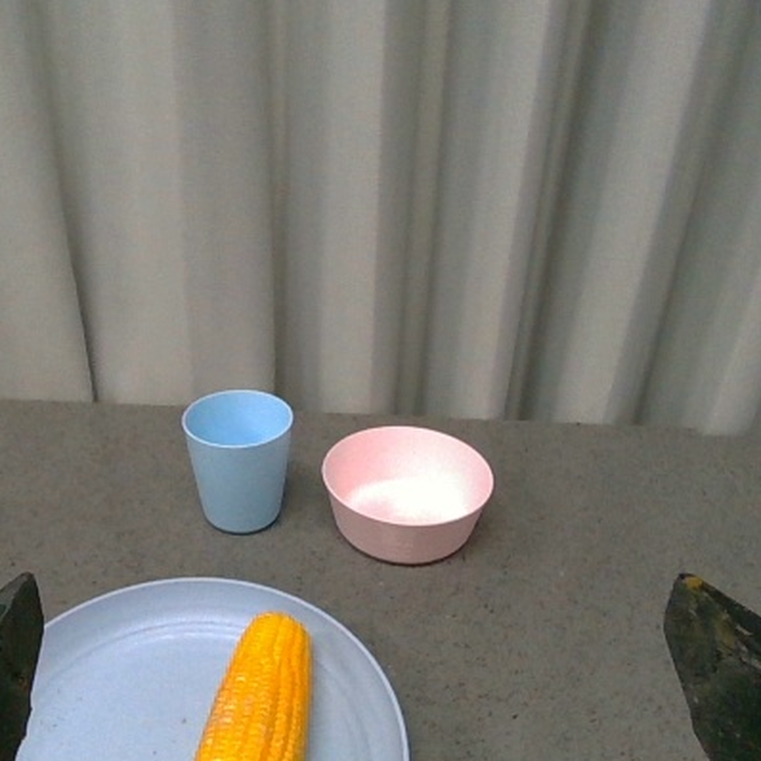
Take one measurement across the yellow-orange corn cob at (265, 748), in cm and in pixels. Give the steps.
Actual size ≈ 4.9 cm
Opposite edges: (203, 738), (305, 755)
Apparent size = √((305 - 203)² + (755 - 738)²) = 103 px
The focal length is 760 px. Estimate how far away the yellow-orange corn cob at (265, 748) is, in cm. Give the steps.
Depth = focal length × actual size / apparent size = 760 × 4.9 / 103 = 36.2 cm
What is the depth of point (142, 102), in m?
0.579
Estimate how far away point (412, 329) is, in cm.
69.6
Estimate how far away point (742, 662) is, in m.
0.084
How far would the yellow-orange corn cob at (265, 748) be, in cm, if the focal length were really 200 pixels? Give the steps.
Depth = focal length × actual size / apparent size = 200 × 4.9 / 103 = 9.5 cm
